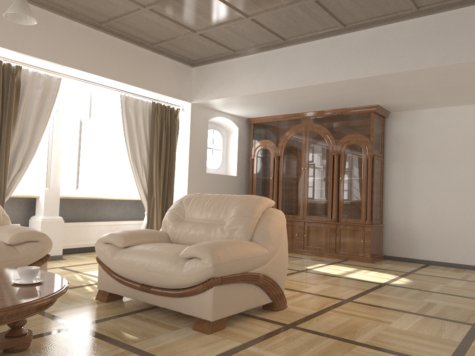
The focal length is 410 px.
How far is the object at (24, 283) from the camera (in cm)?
213.1
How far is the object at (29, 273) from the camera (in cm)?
212.8
